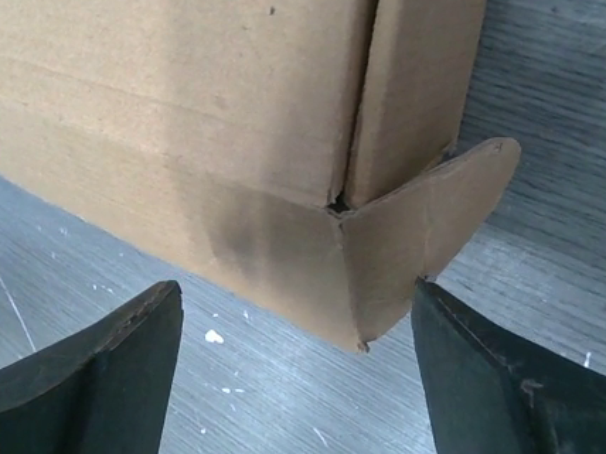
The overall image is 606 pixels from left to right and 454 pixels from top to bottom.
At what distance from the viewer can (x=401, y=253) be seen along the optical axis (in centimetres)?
13.2

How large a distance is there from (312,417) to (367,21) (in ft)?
0.601

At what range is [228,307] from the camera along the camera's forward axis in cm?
24.2

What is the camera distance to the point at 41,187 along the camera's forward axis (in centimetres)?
20.1

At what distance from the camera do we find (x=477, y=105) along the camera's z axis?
158 millimetres

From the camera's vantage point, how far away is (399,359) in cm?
20.2

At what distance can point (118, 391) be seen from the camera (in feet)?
0.327

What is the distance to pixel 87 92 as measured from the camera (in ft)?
0.471

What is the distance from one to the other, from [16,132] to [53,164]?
0.053ft

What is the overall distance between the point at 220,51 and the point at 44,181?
0.113 m

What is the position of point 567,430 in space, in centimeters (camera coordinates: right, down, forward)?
(3.0, 2.3, 6.3)

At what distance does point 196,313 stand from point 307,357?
0.060 meters

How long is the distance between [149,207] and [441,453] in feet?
0.325

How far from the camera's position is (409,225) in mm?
128

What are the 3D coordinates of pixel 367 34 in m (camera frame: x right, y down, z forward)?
(0.011, -0.034, 0.098)

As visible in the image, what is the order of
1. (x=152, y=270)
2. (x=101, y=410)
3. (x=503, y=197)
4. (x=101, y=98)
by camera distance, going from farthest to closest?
1. (x=152, y=270)
2. (x=503, y=197)
3. (x=101, y=98)
4. (x=101, y=410)

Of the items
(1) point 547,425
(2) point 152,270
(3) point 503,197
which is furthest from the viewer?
(2) point 152,270

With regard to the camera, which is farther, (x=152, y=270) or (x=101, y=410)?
(x=152, y=270)

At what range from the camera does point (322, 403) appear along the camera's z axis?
231mm

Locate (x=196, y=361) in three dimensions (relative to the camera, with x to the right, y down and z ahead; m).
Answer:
(-0.052, 0.065, 0.268)

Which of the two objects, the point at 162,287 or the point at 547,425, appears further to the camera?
the point at 162,287

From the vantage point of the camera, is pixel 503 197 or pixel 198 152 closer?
pixel 198 152

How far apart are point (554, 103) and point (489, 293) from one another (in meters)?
0.061
